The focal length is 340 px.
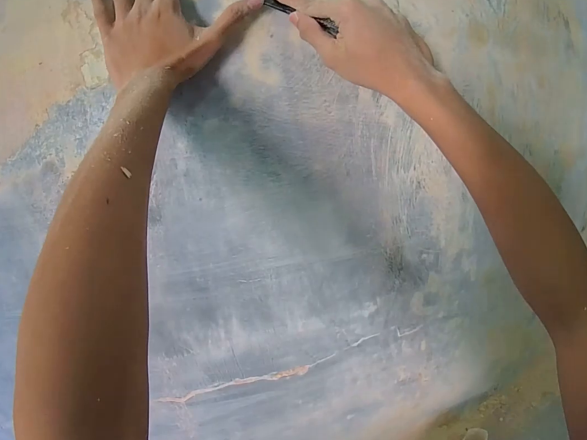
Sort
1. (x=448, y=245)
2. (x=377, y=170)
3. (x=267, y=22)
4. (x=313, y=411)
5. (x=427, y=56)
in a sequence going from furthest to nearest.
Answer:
(x=313, y=411) → (x=448, y=245) → (x=377, y=170) → (x=267, y=22) → (x=427, y=56)

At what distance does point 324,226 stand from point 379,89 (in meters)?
0.188

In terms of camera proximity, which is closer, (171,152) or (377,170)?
(171,152)

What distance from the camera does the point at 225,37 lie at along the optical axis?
11.13 inches

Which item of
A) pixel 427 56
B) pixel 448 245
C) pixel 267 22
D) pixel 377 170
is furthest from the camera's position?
pixel 448 245

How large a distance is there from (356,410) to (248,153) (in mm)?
511

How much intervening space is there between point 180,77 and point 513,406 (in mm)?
1058

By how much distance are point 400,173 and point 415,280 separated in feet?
0.557

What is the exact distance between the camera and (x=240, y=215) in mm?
372

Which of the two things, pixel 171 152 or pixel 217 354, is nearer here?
pixel 171 152

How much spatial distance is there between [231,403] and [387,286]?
0.991 feet

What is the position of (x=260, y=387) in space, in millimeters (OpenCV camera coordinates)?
(-52, 257, 479)

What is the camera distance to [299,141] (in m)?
0.362

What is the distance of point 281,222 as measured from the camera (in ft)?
1.284

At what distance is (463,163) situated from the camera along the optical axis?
247 mm

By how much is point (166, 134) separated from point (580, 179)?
2.504ft

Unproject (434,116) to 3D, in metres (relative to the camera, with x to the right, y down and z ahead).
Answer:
(0.109, -0.084, 0.244)

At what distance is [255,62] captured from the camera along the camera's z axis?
1.043 ft

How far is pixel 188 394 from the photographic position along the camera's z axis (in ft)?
1.455

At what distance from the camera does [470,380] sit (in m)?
0.662

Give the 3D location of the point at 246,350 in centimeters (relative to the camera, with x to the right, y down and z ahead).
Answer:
(-6.6, 17.8, 44.2)

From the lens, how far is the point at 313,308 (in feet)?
1.460

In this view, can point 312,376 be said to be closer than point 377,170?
No
